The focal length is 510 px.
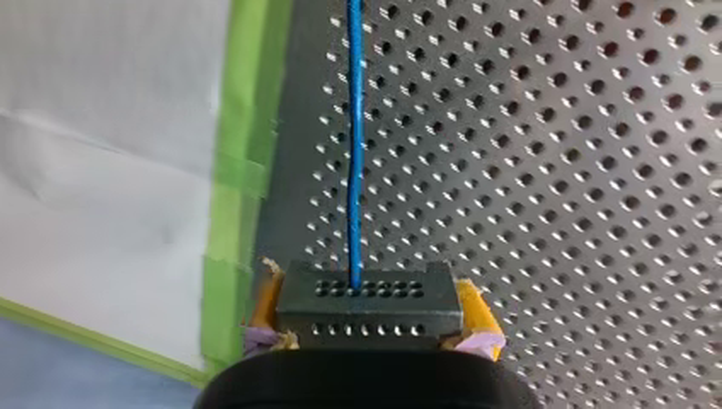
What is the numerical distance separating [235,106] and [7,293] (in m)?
0.352

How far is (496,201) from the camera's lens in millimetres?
322

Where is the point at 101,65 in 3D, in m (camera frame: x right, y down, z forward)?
(-0.190, -0.111, 0.373)

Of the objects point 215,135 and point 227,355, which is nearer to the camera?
point 215,135

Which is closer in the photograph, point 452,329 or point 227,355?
point 452,329

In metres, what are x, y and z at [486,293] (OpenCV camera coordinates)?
(0.084, 0.051, 0.351)

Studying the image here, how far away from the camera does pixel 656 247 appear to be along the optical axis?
1.005ft

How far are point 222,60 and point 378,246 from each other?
16.3cm

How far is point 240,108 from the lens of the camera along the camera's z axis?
13.69 inches

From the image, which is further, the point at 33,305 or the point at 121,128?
the point at 33,305

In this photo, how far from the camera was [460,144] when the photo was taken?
31.4cm

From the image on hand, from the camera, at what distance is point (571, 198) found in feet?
1.013

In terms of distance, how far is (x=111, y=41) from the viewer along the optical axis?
1.189 ft

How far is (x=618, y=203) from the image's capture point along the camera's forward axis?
0.302 metres

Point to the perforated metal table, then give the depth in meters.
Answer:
(554, 171), 0.305 meters

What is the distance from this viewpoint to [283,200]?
0.368 metres

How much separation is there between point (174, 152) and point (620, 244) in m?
0.310

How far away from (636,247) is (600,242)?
0.77 inches
